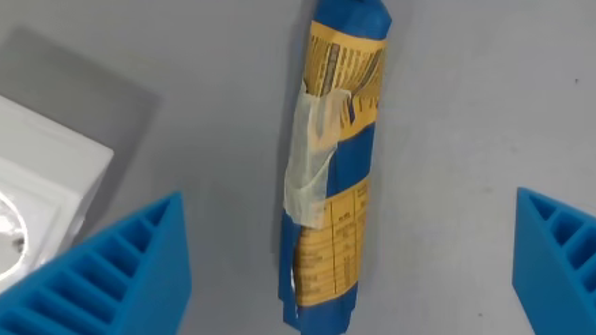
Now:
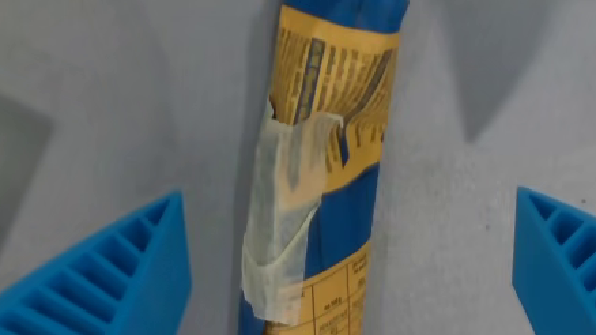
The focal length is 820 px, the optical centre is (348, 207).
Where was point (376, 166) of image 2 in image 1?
[372, 125]
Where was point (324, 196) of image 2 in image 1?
[339, 143]
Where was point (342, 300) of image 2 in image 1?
[350, 214]
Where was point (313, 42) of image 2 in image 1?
[332, 45]
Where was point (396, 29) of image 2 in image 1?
[384, 37]
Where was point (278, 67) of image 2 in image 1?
[309, 60]
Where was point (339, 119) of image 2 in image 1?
[348, 93]
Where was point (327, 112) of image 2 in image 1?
[341, 88]
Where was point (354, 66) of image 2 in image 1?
[358, 59]
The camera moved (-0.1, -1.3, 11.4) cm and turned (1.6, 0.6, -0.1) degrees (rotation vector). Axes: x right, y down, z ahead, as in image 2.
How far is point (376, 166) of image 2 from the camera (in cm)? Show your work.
In image 1: (372, 125)
Lens distortion: small
Corrected for the turn = (372, 125) rotated by (-1.6, -0.6, 0.1) degrees = (363, 148)
Parallax in y = 148 - 166 = -18 px
Pixels from centre = 148 - 207 = -59 px
Depth = (focal length × move down - pixels from centre × move ahead) / parallax = (820 × (-1.3) - (-59) × 11.4) / (-18) = (-1066 - (-672.6)) / (-18) = -393.4 / (-18) = 21.9 cm
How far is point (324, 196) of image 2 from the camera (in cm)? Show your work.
In image 1: (339, 143)
Lens distortion: small
Corrected for the turn = (339, 143) rotated by (-1.6, -0.6, 0.1) degrees = (331, 166)
Parallax in y = 166 - 196 = -30 px
Pixels from centre = 166 - 207 = -41 px
Depth = (focal length × move down - pixels from centre × move ahead) / parallax = (820 × (-1.3) - (-41) × 11.4) / (-30) = (-1066 - (-467.4)) / (-30) = -598.6 / (-30) = 20.0 cm
